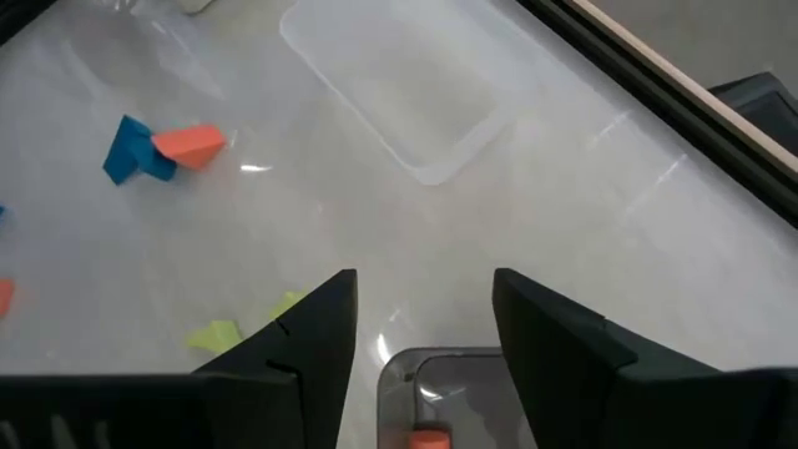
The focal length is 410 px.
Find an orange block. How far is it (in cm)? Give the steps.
Pixel: (190, 145)
Opposite edges: (164, 154), (225, 141)
Size in pixels = sqrt((225 - 164)^2 + (154 - 141)^2) = 62 px
Real size ≈ 5.5 cm
Distance = focal length * real size / size in pixels = 410 * 5.5 / 62 = 36.4 cm
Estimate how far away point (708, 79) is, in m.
1.149
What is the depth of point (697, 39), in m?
1.182
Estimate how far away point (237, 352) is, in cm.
6.4
